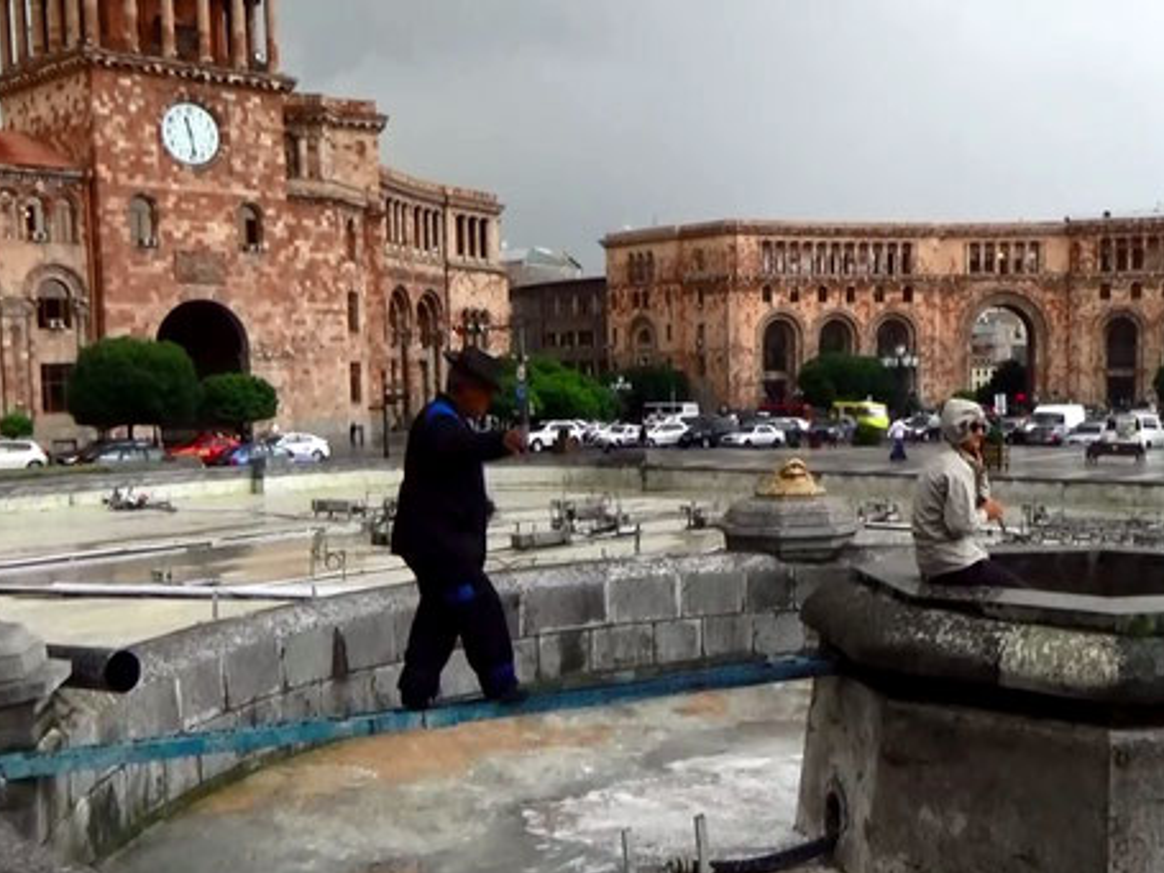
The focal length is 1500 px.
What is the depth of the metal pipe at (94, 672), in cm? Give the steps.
Endpoints: (49, 657), (141, 663)
True size ≈ 37.2 cm
Size in the image = √((141 - 49)² + (663 - 657)²) = 92 px
Depth = focal length × true size / size in the image = 1500 × 37.2 / 92 = 606.5 cm
